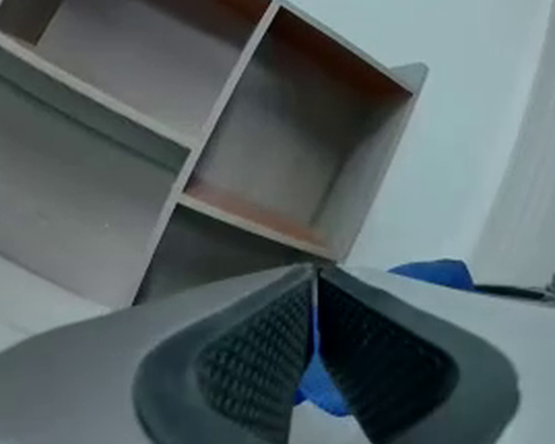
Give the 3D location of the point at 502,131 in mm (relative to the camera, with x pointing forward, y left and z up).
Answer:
(681, -602, 210)

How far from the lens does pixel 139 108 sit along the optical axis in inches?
18.00

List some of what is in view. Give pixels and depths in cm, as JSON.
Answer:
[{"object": "cloth", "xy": [426, 271], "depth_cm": 18.8}]

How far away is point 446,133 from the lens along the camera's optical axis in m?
0.631

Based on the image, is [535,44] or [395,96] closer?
[395,96]

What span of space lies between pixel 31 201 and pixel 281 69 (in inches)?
18.83

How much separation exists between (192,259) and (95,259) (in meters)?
0.164

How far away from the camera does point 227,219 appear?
16.10 inches

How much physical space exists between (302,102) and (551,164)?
0.973m

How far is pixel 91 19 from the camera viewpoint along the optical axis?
38.9cm

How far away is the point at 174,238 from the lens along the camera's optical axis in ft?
1.762

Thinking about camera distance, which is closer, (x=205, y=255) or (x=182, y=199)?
(x=182, y=199)

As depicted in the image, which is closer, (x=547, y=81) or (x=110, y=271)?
(x=110, y=271)

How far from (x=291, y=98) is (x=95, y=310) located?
0.497 meters

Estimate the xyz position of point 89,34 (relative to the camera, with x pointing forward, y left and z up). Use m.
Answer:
(0.398, 0.309, 0.271)

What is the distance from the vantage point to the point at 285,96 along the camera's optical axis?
1.657ft

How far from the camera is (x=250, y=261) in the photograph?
59.0cm

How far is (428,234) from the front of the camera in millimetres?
704
